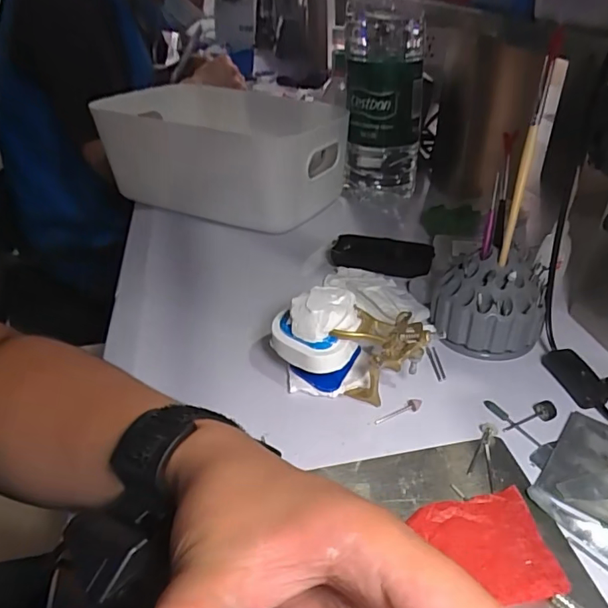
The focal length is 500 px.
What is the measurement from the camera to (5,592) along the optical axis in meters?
0.468

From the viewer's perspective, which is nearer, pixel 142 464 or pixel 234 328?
pixel 142 464

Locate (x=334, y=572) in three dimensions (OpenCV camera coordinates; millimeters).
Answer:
(10, 84, 147)

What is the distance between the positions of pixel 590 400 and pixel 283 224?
0.416 meters

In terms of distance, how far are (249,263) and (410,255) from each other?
0.186m

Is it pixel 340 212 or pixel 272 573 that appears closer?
pixel 272 573

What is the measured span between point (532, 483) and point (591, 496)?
0.038 metres

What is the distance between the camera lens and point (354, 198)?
2.491 feet

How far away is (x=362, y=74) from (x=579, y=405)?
0.502 meters

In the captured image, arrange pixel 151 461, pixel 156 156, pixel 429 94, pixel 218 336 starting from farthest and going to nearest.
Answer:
1. pixel 429 94
2. pixel 156 156
3. pixel 218 336
4. pixel 151 461

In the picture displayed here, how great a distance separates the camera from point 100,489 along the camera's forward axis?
0.268 metres

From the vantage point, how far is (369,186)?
737 mm

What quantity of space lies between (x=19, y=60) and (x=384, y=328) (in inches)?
31.33

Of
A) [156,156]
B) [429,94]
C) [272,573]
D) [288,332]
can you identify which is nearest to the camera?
[272,573]

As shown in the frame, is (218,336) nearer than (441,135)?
Yes

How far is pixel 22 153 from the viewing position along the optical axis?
1007mm

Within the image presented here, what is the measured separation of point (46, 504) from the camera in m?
0.318

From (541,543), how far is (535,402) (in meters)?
0.132

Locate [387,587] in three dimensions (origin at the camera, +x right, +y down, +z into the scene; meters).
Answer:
(0.024, 0.083, 0.135)

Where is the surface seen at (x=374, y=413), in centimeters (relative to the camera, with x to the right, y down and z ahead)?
(5.7, 8.6, 37.9)

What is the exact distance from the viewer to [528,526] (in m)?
0.276

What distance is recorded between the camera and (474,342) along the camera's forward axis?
1.382 feet

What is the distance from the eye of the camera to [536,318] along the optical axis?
41.4cm
